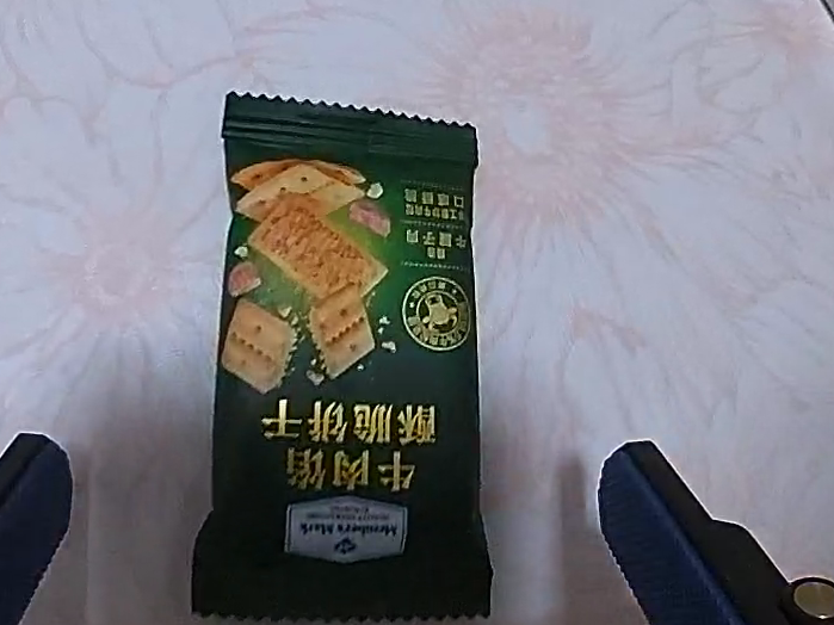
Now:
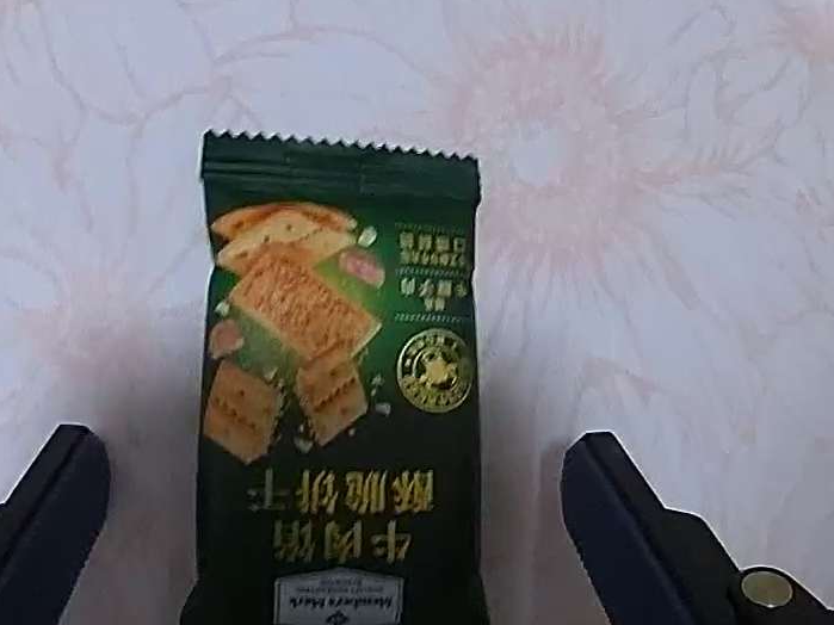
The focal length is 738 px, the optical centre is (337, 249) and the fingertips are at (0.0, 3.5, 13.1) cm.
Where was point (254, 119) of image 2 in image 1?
[272, 85]
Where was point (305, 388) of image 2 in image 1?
[317, 324]
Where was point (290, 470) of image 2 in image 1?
[303, 400]
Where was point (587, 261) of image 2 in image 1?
[575, 222]
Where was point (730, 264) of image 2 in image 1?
[709, 230]
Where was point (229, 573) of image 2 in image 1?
[243, 498]
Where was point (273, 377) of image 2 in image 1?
[288, 314]
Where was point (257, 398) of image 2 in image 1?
[272, 334]
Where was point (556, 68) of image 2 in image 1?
[546, 50]
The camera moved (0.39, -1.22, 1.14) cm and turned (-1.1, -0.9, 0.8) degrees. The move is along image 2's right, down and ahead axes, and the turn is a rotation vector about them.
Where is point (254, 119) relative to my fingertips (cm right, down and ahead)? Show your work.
Same point in image 1: (272, 85)
Lens distortion: small
With the camera's turn undone = (272, 85) rotated by (1.1, 0.9, -0.8) degrees = (281, 71)
Shift in y = 71 - 119 = -48 px
Pixels from centre = 71 - 249 = -178 px
Depth = (focal length * move down - pixels from centre * move ahead) / shift = (738 * (-1.22) - (-178) * 1.14) / (-48) = (-900.36 - (-202.92)) / (-48) = -697.44 / (-48) = 14.5 cm
Right of the camera = (x - centre x) * depth / focal length = (254 - 337) * 14.5 / 738 = -1.6 cm
Down from the camera = (y - centre y) * depth / focal length = (119 - 249) * 14.5 / 738 = -2.6 cm
From the fingertips = (right, down, depth) - fingertips = (-1.6, -2.6, 14.5) - (0.0, 3.5, 13.1) = (-1.6, -6.1, 1.4) cm
Between the fingers? no
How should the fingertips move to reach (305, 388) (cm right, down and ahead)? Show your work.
Same point in image 1: (317, 324)
Lens distortion: small
With the camera's turn undone = (317, 324) rotated by (1.1, 0.9, -0.8) degrees = (330, 310)
Shift in y = 310 - 388 = -78 px
Pixels from centre = 310 - 249 = 61 px
Depth = (focal length * move down - pixels from centre * move ahead) / shift = (738 * (-1.22) - 61 * 1.14) / (-78) = (-900.36 - 69.54) / (-78) = -969.9 / (-78) = 12.4 cm
Right of the camera = (x - centre x) * depth / focal length = (305 - 337) * 12.4 / 738 = -0.5 cm
Down from the camera = (y - centre y) * depth / focal length = (388 - 249) * 12.4 / 738 = 2.3 cm
From the fingertips = (right, down, depth) - fingertips = (-0.5, 2.3, 12.4) - (0.0, 3.5, 13.1) = (-0.5, -1.2, -0.7) cm
Between the fingers? maybe
